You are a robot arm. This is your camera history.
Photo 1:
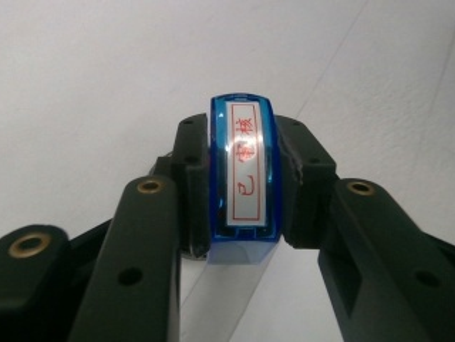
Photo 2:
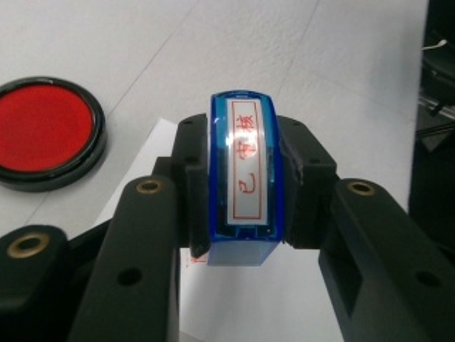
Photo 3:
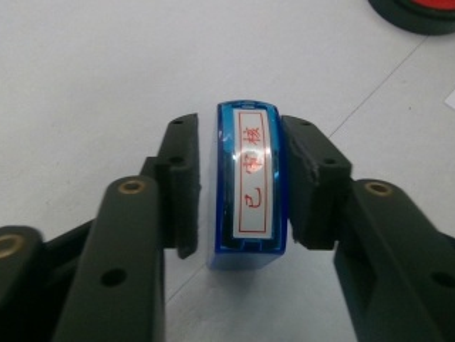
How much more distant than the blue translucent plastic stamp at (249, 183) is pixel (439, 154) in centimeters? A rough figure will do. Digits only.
6
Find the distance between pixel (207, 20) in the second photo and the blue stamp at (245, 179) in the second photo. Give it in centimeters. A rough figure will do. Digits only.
20
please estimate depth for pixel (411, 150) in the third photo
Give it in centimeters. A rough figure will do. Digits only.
15
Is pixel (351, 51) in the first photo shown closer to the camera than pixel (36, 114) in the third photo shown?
No.
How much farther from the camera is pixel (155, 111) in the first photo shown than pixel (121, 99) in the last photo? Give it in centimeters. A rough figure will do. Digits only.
6
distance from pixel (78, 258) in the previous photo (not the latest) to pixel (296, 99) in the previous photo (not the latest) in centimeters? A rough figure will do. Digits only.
19
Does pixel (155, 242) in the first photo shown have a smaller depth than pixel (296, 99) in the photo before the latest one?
Yes.
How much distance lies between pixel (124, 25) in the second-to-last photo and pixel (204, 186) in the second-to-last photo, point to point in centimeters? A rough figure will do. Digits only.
19
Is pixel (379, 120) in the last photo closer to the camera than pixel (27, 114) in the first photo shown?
Yes.
